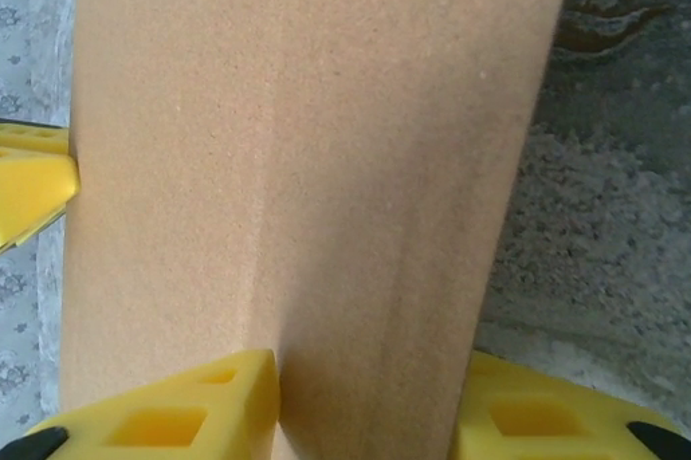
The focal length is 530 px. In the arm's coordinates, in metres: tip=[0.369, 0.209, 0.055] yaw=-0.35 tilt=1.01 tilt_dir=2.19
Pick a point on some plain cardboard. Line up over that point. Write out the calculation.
Plain cardboard: at (317, 28)
Where the gripper would land: (347, 369)
Gap right in the picture ≈ 0.004 m
Gap up in the picture ≈ 0.059 m
Picture right, in the arm's axes = (cos(yaw), sin(yaw)) = (cos(-0.35), sin(-0.35)) = (0.939, -0.343)
Picture up, in the arm's axes = (-sin(yaw), cos(yaw)) = (0.343, 0.939)
Move = gap right * picture right + gap up * picture up = 0.004 * (0.939, -0.343) + 0.059 * (0.343, 0.939) = (0.024, 0.054) m
Target = tip + move = (0.369, 0.209) + (0.024, 0.054) = (0.393, 0.263) m
Length of the move = sqrt(0.024^2 + 0.054^2) = 0.059 m
Lined up before moving (within 0.02 m)? 0.059 >= 0.02, so no
